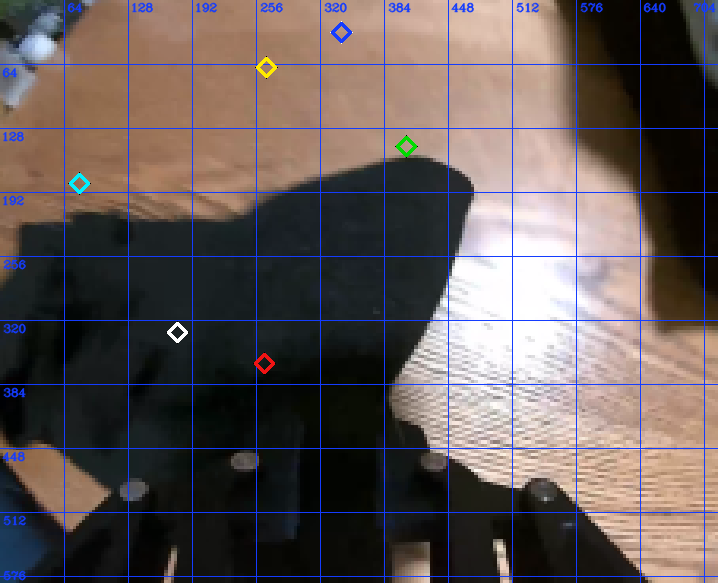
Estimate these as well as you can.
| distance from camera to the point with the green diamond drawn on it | 8.7 inches. |
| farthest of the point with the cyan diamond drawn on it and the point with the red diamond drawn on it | The point with the cyan diamond drawn on it. |
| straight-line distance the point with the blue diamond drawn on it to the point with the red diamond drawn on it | 10.5 inches. |
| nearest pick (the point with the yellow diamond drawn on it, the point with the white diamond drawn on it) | The point with the white diamond drawn on it. |
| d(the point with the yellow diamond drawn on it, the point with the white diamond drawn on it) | 8.7 inches. |
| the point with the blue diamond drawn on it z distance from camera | 9.9 inches. |
